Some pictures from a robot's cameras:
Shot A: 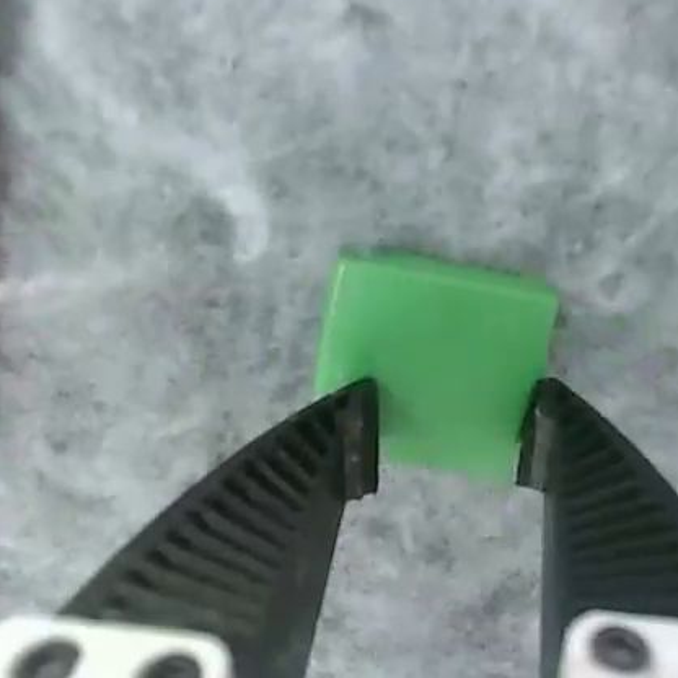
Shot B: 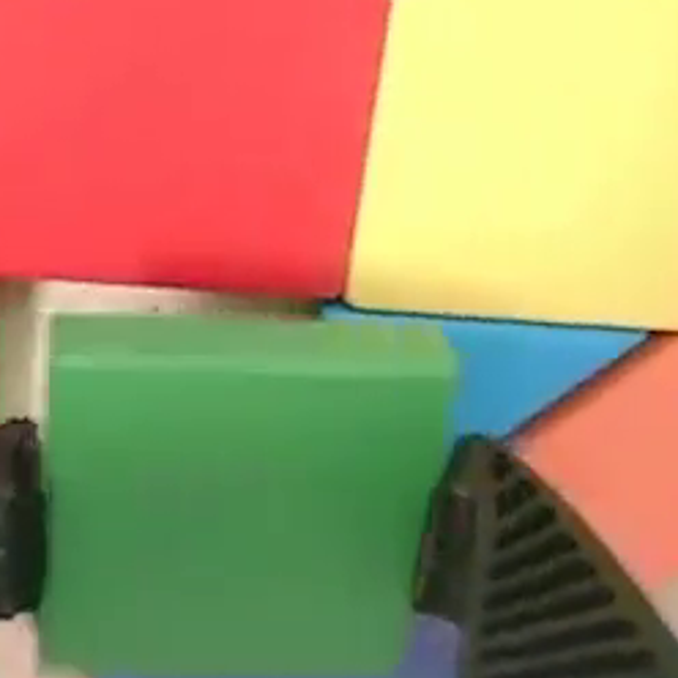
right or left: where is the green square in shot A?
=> Right.
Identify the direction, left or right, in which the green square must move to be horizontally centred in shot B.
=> Right.
